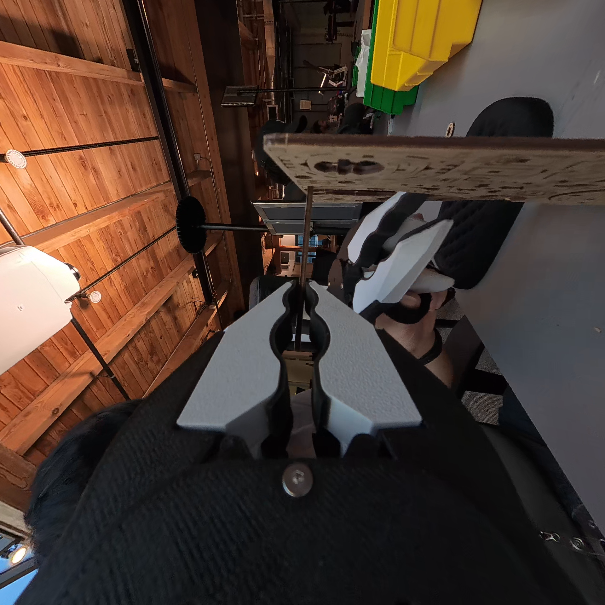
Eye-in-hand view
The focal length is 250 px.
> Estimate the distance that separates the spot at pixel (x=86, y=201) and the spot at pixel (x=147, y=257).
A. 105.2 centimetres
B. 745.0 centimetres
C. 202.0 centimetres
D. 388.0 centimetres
A. 105.2 centimetres
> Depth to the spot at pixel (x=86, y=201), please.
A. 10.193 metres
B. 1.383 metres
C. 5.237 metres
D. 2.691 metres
D. 2.691 metres
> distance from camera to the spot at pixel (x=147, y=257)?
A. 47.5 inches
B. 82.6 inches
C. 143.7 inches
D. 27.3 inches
C. 143.7 inches
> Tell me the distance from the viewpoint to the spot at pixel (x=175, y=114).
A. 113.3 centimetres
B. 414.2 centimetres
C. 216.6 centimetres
B. 414.2 centimetres
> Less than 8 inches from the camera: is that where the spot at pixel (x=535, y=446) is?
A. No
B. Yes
A. No
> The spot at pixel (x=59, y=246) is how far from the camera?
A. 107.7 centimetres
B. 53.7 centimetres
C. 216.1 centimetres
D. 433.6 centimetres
C. 216.1 centimetres
